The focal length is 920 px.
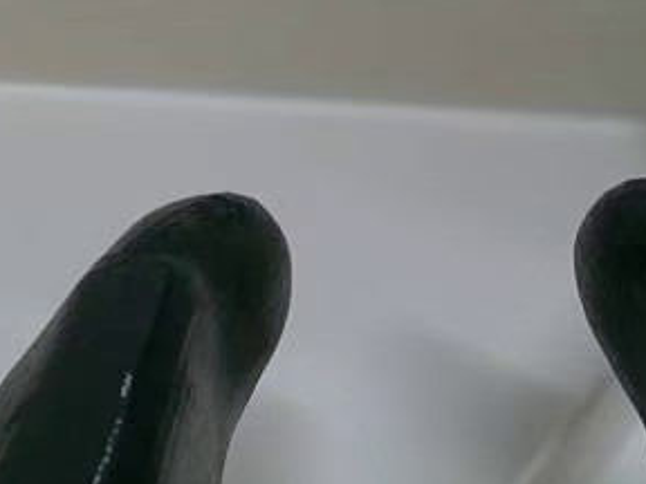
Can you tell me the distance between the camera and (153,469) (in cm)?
6.2

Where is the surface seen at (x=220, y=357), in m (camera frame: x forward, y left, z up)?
(0.084, 0.009, -0.010)

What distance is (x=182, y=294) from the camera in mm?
73

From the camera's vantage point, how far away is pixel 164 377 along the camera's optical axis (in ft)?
0.217

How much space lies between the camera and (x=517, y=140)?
0.179m

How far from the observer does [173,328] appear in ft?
0.229

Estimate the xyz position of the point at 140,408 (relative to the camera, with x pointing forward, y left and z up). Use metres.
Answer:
(0.063, 0.012, -0.011)

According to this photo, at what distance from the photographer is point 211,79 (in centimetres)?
19.8

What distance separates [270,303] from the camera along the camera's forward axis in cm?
10.0

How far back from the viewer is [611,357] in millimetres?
95

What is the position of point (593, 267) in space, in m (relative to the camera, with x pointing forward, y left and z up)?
(0.096, -0.029, -0.003)

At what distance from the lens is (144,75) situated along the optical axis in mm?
202

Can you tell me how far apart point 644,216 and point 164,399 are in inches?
1.84
